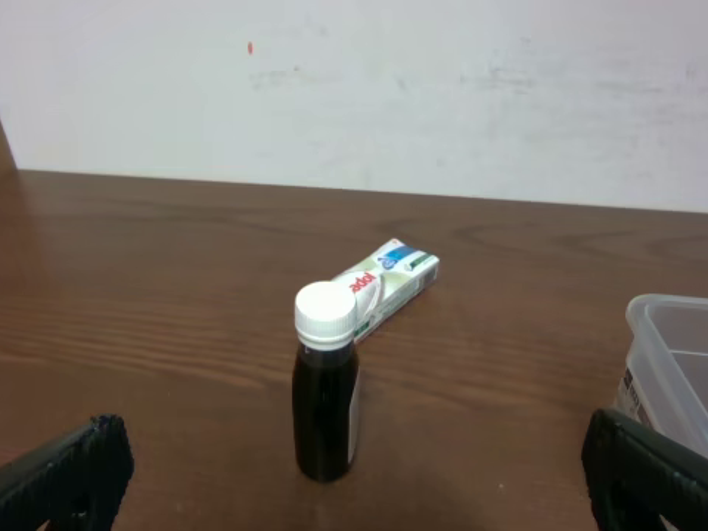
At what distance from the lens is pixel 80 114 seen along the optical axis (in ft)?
2.012

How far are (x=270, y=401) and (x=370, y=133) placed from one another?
1.225 ft

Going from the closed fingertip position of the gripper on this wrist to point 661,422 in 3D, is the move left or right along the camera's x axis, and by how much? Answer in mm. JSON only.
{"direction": "right", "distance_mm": 147}

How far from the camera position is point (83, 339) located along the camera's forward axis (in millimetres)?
364

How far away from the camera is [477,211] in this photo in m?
0.577

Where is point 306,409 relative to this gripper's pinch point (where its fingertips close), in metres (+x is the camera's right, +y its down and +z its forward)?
(-0.022, 0.040, 0.150)

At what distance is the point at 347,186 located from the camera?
0.623 metres

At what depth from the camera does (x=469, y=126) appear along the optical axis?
0.565 meters

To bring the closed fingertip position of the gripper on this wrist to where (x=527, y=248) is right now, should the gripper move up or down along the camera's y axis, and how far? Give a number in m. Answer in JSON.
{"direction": "up", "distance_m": 0.052}

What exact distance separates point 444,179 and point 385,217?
104 mm

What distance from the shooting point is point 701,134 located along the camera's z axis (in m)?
0.541

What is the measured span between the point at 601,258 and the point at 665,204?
0.576ft

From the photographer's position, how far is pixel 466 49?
52.3 cm

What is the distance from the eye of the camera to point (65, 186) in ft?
2.021

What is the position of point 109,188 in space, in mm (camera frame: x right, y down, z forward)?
(-318, -101, 615)

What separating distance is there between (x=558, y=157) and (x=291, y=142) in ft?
1.061

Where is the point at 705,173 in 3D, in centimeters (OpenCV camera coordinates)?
(41.0, -10.8, 56.1)

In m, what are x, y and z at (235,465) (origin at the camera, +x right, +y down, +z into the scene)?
(-0.069, 0.116, 0.277)

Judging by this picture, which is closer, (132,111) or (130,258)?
(130,258)

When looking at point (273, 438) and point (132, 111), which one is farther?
point (132, 111)

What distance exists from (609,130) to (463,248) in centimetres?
23.0

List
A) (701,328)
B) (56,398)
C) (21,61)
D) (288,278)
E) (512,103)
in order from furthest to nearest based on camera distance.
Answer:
1. (21,61)
2. (512,103)
3. (288,278)
4. (56,398)
5. (701,328)

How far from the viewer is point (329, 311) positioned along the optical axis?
0.745 feet

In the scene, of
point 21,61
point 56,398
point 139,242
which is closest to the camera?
point 56,398

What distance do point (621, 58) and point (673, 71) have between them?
57 mm

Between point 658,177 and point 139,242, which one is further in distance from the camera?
point 658,177

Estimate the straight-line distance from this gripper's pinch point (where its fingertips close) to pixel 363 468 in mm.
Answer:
201
